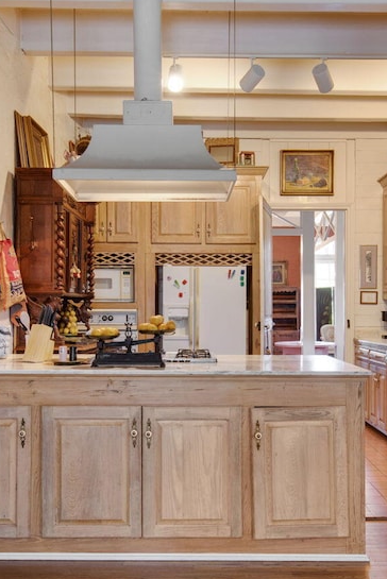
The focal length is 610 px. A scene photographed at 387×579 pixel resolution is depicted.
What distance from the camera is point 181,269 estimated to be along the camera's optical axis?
596cm

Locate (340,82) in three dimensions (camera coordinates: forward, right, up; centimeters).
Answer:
(558, 135, 190)

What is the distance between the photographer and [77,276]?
4.98 m

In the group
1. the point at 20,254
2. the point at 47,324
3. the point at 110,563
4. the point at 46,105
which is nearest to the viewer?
the point at 110,563

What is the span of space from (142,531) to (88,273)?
9.74 ft

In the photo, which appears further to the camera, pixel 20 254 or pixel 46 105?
pixel 46 105

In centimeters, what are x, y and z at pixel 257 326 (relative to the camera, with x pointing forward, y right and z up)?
(590, 63, -37)

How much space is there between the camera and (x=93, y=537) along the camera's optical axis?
2.95 metres

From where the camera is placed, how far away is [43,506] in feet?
9.75

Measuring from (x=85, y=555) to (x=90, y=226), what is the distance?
10.8ft

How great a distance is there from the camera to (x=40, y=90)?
206 inches

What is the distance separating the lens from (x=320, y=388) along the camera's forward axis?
296 cm

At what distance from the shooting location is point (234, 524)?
2.92m

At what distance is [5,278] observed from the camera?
403 cm

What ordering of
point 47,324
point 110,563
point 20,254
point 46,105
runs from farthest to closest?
point 46,105
point 20,254
point 47,324
point 110,563

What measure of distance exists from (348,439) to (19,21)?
3796 millimetres

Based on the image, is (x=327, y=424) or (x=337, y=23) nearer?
(x=327, y=424)

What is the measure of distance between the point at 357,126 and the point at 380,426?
3252mm

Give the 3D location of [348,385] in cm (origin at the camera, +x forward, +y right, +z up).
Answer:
(296, 76, -47)

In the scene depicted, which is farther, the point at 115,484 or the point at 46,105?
the point at 46,105

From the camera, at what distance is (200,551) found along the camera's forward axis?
9.62 feet

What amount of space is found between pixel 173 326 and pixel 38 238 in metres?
1.42

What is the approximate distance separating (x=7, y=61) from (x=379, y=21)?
2806 millimetres
